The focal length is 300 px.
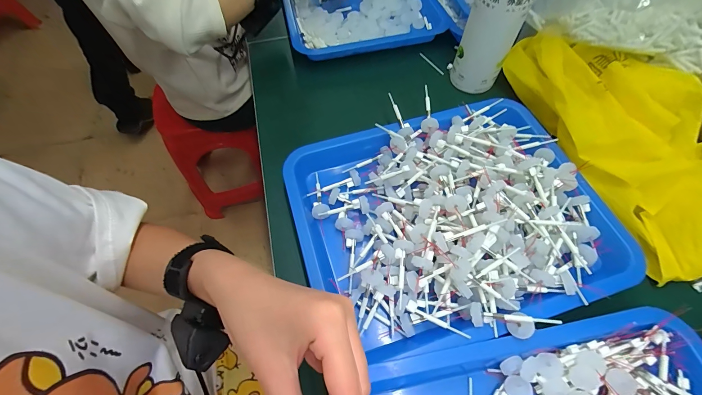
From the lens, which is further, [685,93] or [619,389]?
[685,93]

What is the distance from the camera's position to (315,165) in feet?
1.275

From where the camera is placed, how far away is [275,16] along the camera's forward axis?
51.4 centimetres

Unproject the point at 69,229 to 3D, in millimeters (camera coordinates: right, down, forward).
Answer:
(-237, 27, 255)

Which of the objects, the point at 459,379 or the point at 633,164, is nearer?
the point at 459,379

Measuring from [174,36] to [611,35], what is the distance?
536 millimetres

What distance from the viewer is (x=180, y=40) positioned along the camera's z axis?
40.3cm

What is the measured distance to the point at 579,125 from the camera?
354 mm

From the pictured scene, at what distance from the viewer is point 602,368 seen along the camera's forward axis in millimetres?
261

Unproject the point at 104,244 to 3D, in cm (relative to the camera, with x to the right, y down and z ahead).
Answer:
(-23.0, 4.4, 28.3)

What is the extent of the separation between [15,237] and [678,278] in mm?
577

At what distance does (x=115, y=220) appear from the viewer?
0.293m

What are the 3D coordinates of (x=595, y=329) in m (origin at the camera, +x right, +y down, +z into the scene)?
(0.219, 0.119, 0.271)

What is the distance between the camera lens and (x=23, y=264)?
214 mm

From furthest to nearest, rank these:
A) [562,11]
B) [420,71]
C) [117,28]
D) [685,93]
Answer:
[117,28]
[420,71]
[562,11]
[685,93]

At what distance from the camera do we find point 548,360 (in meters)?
0.268

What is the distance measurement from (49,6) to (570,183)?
108.60 inches

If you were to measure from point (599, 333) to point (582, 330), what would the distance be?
14 millimetres

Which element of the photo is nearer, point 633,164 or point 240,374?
point 633,164

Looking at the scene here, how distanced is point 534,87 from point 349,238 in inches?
12.54

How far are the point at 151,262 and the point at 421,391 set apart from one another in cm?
30.3

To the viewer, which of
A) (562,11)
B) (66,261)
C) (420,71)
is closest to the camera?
(66,261)

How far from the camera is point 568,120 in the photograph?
0.359 m
